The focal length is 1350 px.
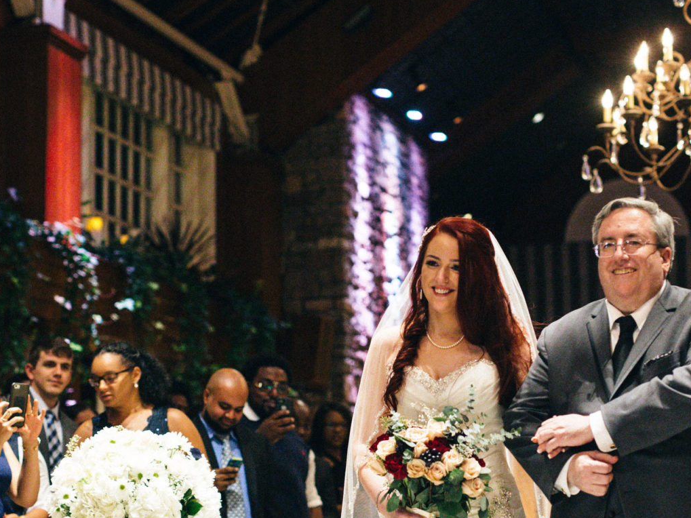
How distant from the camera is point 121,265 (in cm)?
926

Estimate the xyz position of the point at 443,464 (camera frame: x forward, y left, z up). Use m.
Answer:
(3.34, -0.25, -0.51)

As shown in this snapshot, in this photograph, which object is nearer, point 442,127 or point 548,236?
point 442,127

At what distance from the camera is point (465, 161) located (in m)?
15.0

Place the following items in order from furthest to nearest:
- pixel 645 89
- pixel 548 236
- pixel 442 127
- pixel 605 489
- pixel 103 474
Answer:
pixel 548 236 > pixel 442 127 > pixel 645 89 > pixel 103 474 > pixel 605 489

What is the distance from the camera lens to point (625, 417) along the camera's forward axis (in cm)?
299

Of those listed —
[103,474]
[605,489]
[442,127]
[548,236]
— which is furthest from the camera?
[548,236]

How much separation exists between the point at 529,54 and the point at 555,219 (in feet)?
11.6

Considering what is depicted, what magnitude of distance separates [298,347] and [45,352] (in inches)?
231

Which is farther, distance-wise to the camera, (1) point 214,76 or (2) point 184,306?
(1) point 214,76

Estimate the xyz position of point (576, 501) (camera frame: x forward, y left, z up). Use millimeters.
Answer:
(3184, -553, -579)

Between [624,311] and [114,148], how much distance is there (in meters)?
8.02

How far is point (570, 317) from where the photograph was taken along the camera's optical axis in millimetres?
3399

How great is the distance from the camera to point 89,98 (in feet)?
33.9

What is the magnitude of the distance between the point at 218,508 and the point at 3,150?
18.3 ft

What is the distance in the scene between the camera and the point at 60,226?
28.7 ft

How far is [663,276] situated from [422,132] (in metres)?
10.8

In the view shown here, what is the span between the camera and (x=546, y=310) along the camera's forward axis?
15598 millimetres

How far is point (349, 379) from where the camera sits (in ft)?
38.8

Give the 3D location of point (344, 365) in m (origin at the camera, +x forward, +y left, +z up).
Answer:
(11.79, 0.01, -0.93)

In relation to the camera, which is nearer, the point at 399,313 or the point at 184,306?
the point at 399,313

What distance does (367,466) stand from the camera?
3734 mm

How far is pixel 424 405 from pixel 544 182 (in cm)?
1365
